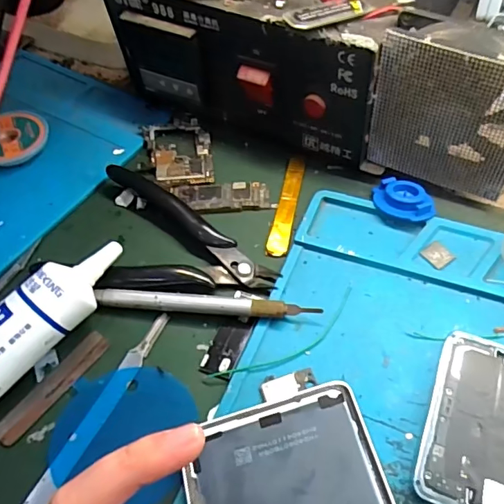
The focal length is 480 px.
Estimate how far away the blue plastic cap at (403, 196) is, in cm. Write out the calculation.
Endpoints: (372, 193), (435, 208)
Real span ≈ 3.7 cm
Span in pixels = sqrt((435 - 372)^2 + (208 - 193)^2) = 65 px
Depth = focal length * real span / span in pixels = 480 * 3.7 / 65 = 27.3 cm
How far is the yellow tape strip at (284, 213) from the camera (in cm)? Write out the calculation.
Endpoints: (301, 157), (273, 257)
Real span ≈ 6.0 cm
Span in pixels = sqrt((301 - 273)^2 + (257 - 157)^2) = 104 px
Depth = focal length * real span / span in pixels = 480 * 6.0 / 104 = 27.7 cm
